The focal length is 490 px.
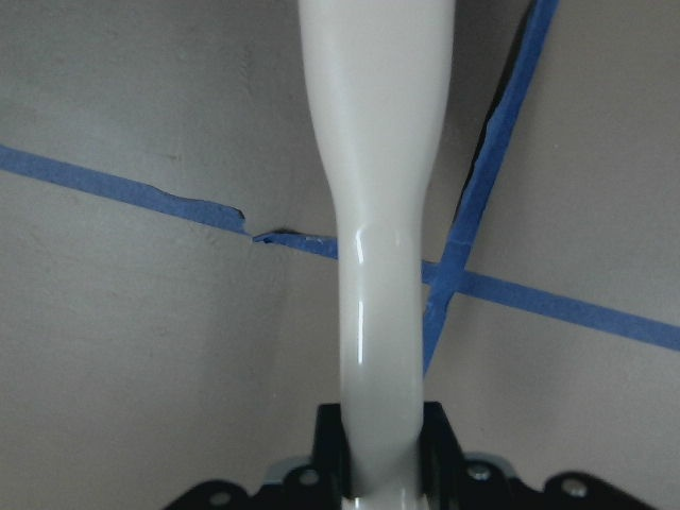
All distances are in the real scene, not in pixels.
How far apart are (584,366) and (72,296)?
22.0cm

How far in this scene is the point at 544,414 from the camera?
211 mm

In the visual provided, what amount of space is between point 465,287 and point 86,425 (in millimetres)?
193

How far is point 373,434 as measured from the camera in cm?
13.7

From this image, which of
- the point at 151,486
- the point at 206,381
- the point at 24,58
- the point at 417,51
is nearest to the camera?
the point at 417,51

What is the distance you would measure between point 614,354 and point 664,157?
0.258 ft

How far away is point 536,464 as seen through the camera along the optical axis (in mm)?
220

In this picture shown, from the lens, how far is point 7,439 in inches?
9.81

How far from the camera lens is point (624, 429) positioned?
0.21 meters

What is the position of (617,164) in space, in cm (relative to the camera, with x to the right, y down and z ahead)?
(9.7, -3.3, 17.3)

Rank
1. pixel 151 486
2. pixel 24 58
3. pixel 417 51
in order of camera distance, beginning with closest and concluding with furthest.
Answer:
pixel 417 51 < pixel 24 58 < pixel 151 486

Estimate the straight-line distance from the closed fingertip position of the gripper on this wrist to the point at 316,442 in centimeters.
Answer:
3.5

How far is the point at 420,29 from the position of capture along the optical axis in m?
0.13

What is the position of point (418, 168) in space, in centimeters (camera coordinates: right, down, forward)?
(2.1, -2.4, 13.4)

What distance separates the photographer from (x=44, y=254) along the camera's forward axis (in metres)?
0.21

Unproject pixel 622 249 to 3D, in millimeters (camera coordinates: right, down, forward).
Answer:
(105, -3, 184)

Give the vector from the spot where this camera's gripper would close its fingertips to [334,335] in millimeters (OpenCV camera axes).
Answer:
(-15, -25, 49)

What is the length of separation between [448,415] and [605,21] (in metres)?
0.16

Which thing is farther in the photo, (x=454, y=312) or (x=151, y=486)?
(x=151, y=486)

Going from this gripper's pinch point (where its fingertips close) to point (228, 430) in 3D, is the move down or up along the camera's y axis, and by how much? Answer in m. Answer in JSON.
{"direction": "down", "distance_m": 0.024}

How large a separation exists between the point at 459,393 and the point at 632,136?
0.12m

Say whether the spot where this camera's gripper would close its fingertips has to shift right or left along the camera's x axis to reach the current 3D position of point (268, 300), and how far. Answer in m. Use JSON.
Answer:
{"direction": "left", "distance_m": 0.043}

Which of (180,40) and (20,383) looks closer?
(180,40)

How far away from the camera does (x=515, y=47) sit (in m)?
0.16

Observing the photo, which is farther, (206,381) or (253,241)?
(206,381)

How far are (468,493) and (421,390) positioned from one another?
0.04m

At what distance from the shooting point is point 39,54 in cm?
18.3
